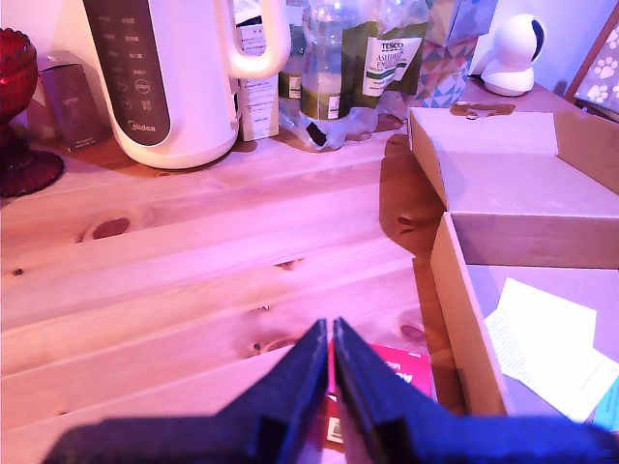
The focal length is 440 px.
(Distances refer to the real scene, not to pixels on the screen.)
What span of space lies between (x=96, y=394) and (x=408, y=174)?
1.308 ft

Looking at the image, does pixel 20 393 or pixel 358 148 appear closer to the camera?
pixel 20 393

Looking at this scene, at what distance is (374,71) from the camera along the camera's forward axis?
1.627 feet

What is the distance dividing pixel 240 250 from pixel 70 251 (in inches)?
6.36

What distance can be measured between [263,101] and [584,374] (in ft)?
1.434

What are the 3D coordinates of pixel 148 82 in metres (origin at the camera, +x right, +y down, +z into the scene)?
(-0.153, -0.143, 0.409)

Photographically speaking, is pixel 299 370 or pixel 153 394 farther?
pixel 153 394

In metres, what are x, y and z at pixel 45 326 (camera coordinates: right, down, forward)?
(-0.217, 0.074, 0.358)

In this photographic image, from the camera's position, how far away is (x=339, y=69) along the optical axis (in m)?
0.488

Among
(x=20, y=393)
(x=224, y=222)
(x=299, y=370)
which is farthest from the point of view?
(x=224, y=222)

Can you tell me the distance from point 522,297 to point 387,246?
0.426ft

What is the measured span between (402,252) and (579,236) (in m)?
0.159

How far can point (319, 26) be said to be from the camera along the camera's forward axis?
453 millimetres

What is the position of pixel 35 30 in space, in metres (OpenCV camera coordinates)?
(-0.309, -0.229, 0.486)

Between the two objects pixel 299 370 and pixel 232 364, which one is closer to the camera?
pixel 299 370

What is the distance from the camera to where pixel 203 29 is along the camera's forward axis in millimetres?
405

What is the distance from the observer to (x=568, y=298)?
1.289ft

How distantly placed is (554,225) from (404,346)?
18.1cm

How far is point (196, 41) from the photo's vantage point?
16.08 inches

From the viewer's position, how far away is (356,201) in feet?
1.622

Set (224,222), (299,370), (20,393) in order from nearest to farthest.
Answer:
(299,370), (20,393), (224,222)

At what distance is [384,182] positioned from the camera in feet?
1.715

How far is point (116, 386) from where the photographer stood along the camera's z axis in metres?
0.324
